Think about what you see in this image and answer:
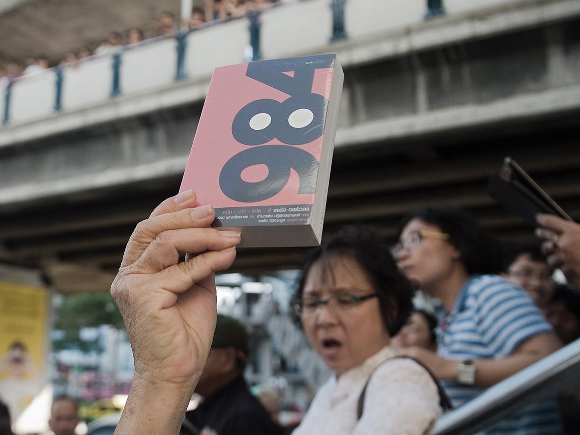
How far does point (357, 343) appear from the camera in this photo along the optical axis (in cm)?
200

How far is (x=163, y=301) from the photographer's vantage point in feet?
3.55

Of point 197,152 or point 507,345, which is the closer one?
point 197,152

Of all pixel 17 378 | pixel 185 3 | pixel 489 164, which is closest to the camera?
pixel 489 164

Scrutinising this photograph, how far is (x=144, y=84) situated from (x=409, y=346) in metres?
7.30

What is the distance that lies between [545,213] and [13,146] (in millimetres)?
9751

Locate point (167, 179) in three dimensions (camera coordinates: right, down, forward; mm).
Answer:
(-1715, -529, 9242)

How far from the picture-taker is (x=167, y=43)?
9292 millimetres

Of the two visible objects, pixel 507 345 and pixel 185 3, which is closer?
pixel 507 345

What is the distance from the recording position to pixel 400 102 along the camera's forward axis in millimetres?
7844

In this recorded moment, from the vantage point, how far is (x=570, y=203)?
10358mm

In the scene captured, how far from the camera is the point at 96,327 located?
36121mm

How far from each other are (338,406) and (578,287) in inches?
42.3

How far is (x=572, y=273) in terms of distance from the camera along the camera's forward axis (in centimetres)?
245

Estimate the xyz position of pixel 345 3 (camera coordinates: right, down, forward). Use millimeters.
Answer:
(644, -2565, 8157)

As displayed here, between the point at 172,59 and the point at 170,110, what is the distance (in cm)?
81

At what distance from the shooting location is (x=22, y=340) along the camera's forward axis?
14.0 m

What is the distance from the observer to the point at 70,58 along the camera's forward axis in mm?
15059

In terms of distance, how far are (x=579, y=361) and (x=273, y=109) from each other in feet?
4.16

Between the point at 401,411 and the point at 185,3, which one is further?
the point at 185,3

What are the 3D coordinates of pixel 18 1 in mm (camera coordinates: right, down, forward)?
(-6013, -4806, 14405)

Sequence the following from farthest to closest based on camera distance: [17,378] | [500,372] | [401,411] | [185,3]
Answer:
[17,378]
[185,3]
[500,372]
[401,411]

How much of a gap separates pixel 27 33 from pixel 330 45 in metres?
11.0
